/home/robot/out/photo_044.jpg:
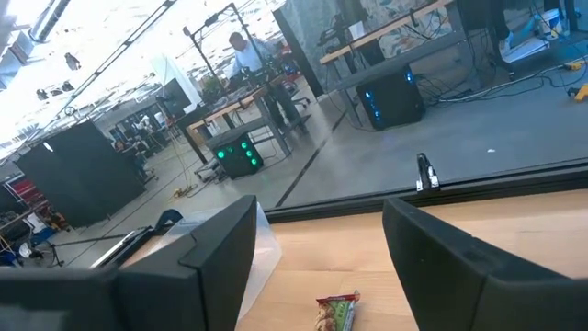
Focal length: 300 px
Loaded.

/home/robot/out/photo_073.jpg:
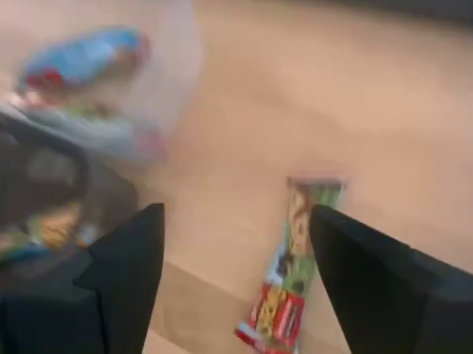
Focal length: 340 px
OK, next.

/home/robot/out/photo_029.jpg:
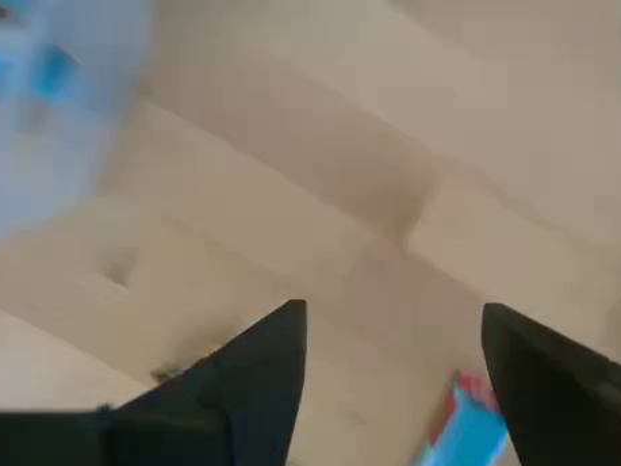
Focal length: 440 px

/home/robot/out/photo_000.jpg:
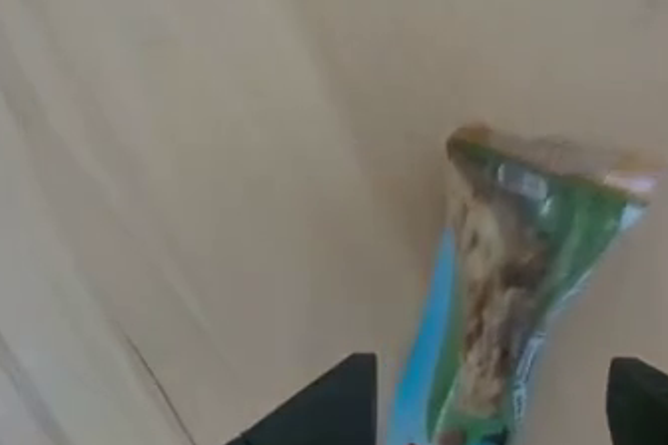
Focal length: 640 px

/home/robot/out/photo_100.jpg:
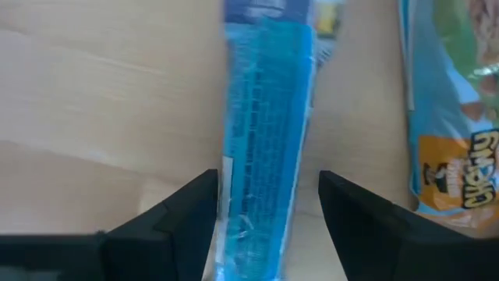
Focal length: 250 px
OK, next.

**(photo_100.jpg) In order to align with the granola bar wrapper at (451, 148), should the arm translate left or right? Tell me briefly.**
Right.

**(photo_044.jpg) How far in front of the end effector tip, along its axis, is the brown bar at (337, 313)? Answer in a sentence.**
I'd say 11.4 cm.

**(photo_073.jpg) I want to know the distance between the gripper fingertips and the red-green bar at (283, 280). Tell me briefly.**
About 14.1 cm.

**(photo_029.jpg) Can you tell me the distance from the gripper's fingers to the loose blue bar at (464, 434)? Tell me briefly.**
About 15.5 cm from the loose blue bar at (464, 434).

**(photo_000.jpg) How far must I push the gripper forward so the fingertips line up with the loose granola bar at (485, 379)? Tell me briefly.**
About 2.9 cm along the axis.

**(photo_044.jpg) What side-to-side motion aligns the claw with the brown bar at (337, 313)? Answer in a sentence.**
I'd say 3.1 cm to the right.

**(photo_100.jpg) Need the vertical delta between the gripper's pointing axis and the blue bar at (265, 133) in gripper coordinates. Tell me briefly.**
Estimate: 2.7 cm up.

